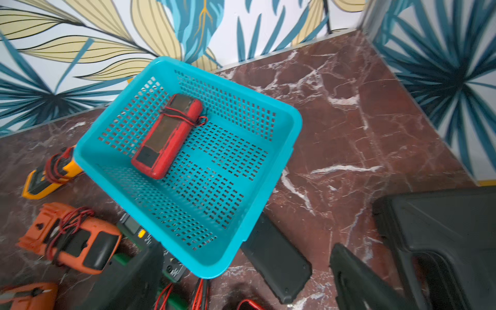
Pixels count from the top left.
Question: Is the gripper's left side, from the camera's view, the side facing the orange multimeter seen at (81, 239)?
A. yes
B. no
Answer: A

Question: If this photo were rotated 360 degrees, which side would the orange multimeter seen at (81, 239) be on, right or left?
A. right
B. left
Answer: B

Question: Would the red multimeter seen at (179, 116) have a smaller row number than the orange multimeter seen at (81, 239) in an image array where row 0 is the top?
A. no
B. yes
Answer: B

